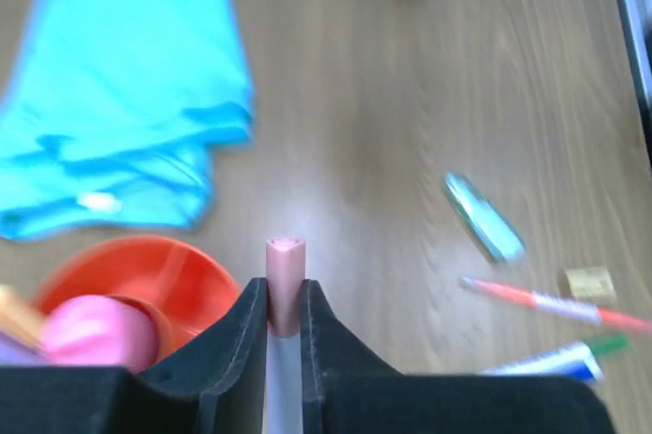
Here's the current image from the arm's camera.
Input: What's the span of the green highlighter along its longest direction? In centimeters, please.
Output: Maybe 9 centimeters.
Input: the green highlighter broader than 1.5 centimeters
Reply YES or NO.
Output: YES
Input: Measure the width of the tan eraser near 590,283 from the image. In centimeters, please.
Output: My estimate is 4 centimeters.
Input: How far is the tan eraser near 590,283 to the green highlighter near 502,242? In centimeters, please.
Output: Straight line: 7 centimeters.
